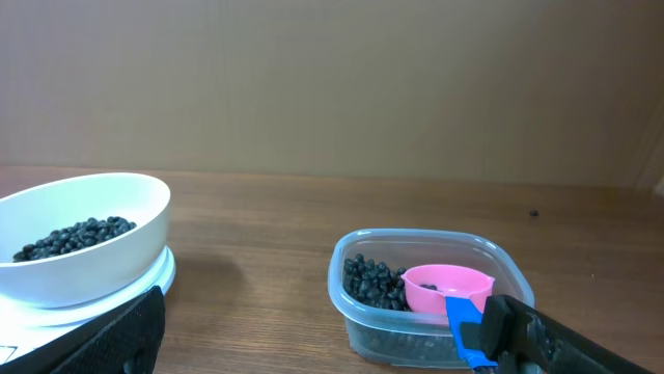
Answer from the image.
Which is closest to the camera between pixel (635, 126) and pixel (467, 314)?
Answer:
pixel (467, 314)
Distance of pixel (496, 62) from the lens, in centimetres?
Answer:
54.1
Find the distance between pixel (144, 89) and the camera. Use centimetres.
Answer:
59.7
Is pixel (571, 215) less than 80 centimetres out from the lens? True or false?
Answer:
true
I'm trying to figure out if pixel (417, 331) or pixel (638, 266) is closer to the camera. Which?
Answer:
pixel (417, 331)
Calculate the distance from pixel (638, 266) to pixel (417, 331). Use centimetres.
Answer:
36.0
